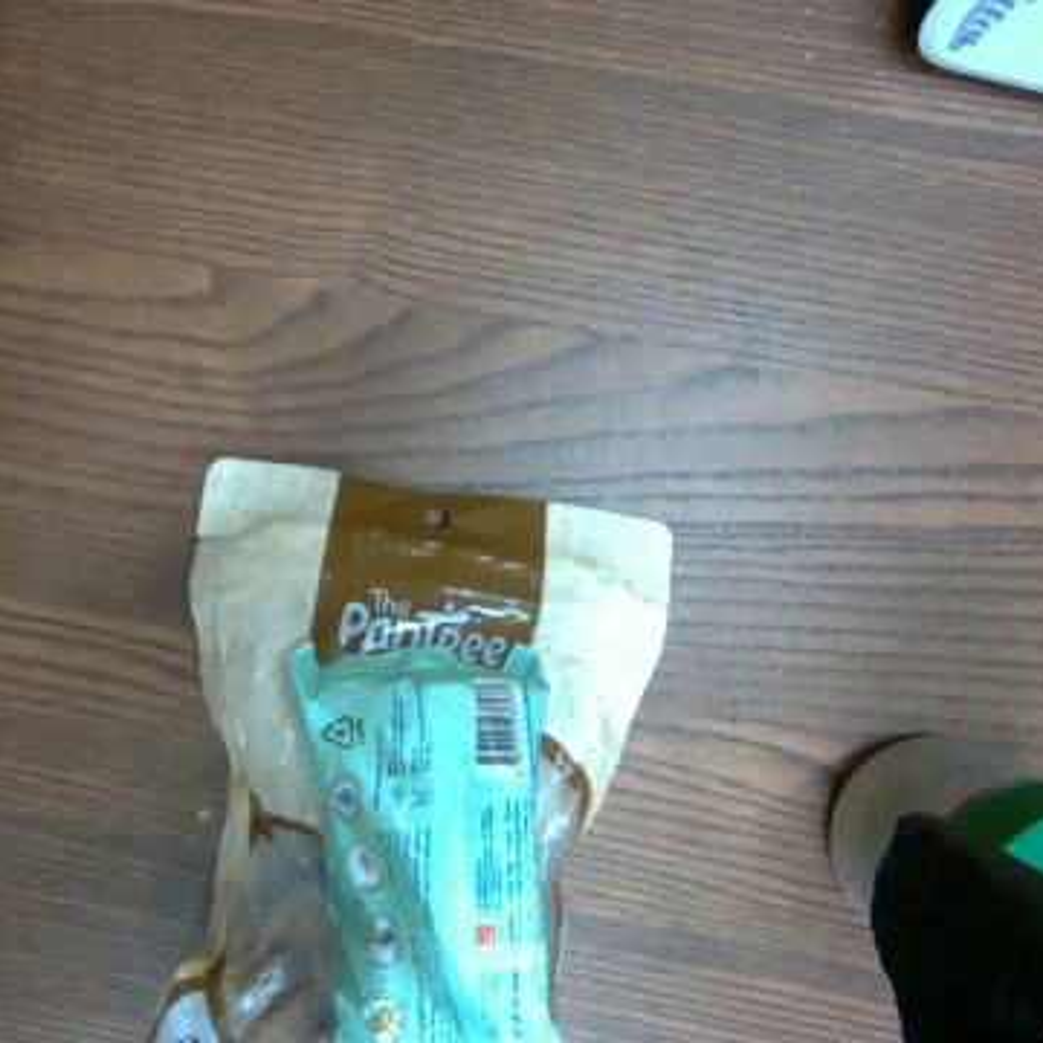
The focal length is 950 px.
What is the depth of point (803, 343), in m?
0.314
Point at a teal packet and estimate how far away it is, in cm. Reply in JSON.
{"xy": [421, 719], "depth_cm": 26.6}
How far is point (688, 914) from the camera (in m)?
0.312
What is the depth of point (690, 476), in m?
0.314
